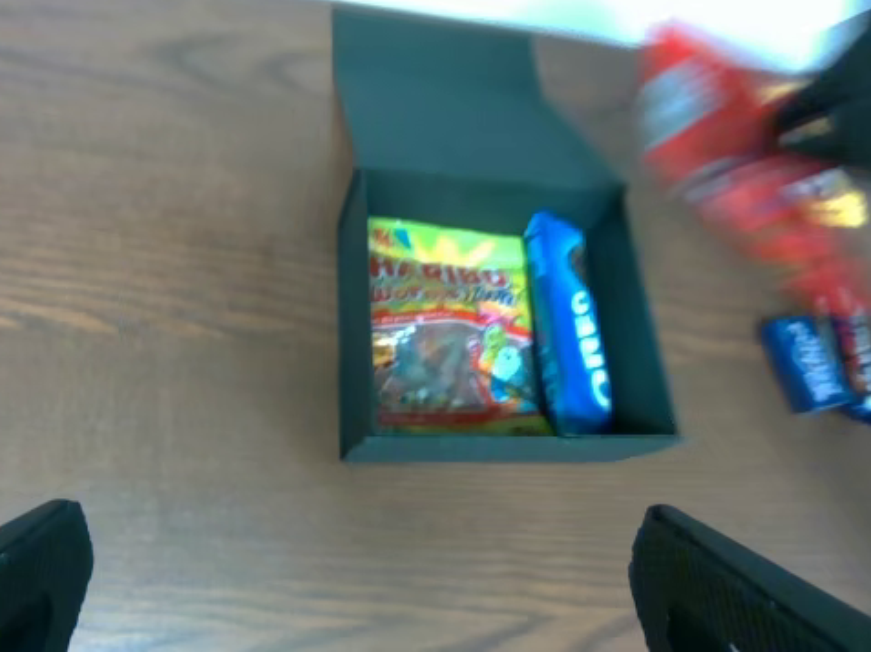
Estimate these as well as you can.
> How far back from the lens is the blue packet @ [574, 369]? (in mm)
403
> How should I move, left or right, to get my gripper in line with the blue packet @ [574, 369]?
right
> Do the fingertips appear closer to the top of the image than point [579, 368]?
no
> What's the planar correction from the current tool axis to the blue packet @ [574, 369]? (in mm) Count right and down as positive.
[148, 133]
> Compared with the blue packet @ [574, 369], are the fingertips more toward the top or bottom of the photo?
bottom
